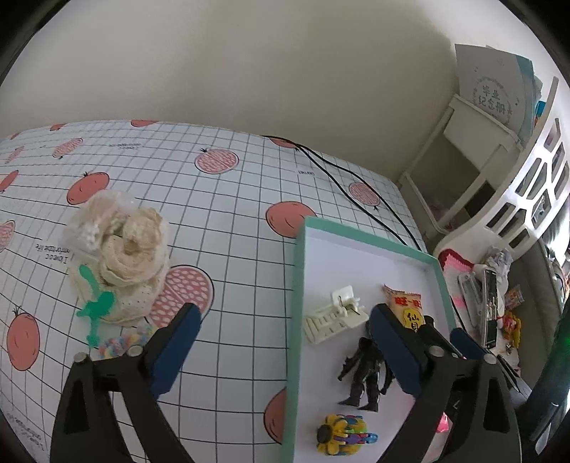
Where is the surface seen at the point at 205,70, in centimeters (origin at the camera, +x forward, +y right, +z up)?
(32.1, -16.0, 35.8)

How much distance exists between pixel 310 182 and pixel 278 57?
0.901ft

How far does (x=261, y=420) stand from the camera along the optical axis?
0.435 feet

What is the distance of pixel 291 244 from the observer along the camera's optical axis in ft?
0.816

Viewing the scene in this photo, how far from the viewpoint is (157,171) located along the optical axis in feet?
0.829

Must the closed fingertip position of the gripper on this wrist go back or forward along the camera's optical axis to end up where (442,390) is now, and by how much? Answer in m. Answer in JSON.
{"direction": "back", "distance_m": 0.088}

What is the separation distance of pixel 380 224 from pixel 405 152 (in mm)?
297

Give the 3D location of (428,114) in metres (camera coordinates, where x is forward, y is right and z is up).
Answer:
(0.376, 0.351, 0.319)

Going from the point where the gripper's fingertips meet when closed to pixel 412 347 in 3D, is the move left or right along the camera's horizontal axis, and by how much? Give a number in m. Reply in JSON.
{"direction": "right", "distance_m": 0.050}

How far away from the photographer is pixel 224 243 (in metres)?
0.223

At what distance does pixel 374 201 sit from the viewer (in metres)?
0.367

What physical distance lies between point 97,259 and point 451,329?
407mm

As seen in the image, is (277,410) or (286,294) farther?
(286,294)

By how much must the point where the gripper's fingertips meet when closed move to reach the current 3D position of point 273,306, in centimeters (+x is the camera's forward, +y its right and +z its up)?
(6.8, -1.0, -2.3)

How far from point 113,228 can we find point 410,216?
477mm

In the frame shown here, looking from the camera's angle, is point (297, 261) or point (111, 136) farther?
point (111, 136)

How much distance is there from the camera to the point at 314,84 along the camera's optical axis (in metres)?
0.361

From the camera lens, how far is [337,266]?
9.65 inches

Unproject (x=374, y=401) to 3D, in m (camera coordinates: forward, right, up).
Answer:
(0.140, 0.077, -0.134)

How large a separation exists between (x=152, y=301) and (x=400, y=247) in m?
0.297

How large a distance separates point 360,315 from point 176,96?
20.57 inches

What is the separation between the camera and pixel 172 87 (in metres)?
0.336

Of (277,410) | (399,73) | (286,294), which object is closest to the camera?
(277,410)

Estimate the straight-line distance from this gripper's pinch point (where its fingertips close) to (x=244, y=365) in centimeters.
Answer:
7.7

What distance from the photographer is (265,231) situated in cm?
24.8

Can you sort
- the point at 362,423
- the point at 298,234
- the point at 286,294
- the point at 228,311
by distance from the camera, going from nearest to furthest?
the point at 362,423 → the point at 228,311 → the point at 286,294 → the point at 298,234
